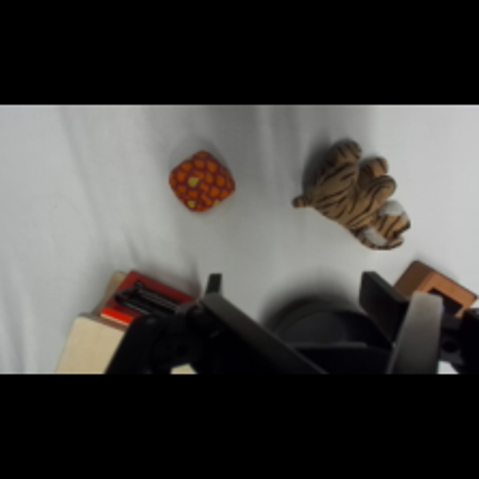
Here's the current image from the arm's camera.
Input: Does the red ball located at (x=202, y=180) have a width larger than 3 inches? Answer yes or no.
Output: no
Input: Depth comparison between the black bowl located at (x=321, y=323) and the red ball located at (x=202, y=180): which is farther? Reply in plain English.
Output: Given the black bowl located at (x=321, y=323) and the red ball located at (x=202, y=180), the farther one from the lens is the black bowl.
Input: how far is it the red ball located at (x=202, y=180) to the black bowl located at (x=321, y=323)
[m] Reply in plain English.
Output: The segment joining the red ball located at (x=202, y=180) and the black bowl located at (x=321, y=323) has a length of 0.278 metres.
